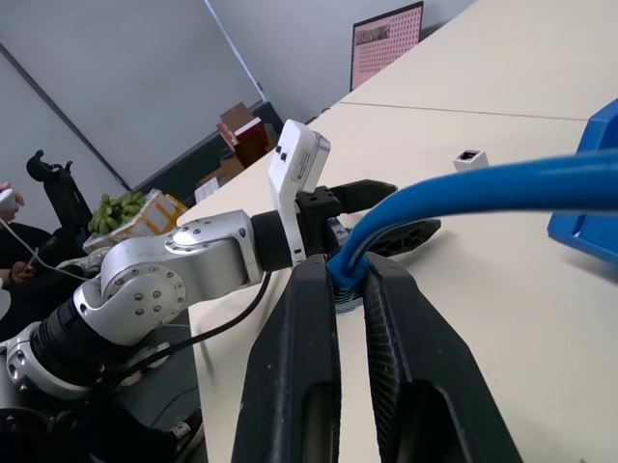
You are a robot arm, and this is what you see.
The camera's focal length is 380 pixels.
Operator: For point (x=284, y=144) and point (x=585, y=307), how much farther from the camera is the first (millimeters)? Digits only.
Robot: 68
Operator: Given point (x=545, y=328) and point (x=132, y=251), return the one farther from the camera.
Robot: point (x=132, y=251)
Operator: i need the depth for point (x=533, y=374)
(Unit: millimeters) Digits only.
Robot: 186
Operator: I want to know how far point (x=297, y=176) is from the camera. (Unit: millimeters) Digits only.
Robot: 255
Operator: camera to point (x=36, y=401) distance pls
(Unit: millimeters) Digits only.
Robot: 259
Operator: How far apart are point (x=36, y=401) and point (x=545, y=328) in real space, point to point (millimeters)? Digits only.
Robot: 324
